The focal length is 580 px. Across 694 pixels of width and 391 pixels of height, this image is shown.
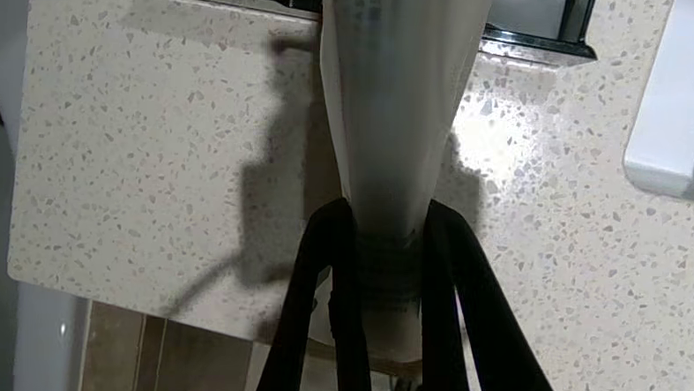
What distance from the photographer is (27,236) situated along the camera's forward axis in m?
0.309

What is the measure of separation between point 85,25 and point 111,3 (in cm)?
1.8

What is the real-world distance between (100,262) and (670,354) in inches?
12.01

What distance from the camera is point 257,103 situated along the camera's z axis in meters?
0.306

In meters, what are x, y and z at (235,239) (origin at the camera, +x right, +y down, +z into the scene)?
(-0.061, 0.025, 0.316)

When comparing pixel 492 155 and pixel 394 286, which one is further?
pixel 492 155

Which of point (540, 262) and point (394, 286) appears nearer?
point (394, 286)

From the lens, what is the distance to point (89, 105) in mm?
314

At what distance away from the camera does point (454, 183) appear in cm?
30.0

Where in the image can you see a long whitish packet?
(395, 92)

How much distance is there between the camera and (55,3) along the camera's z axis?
309 mm

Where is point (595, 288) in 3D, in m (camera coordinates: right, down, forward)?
(0.128, 0.048, 0.294)

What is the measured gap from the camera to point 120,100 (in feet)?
1.029

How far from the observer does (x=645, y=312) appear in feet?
0.954

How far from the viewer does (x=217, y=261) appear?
316mm

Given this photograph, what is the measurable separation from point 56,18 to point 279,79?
4.86 inches

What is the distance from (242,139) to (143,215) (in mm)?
71
